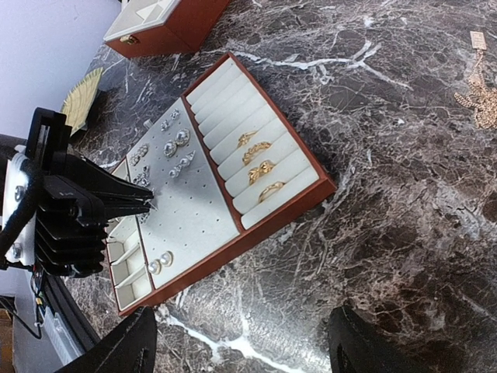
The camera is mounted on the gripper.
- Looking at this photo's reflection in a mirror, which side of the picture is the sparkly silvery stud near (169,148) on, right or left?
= right
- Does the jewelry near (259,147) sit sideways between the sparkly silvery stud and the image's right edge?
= yes
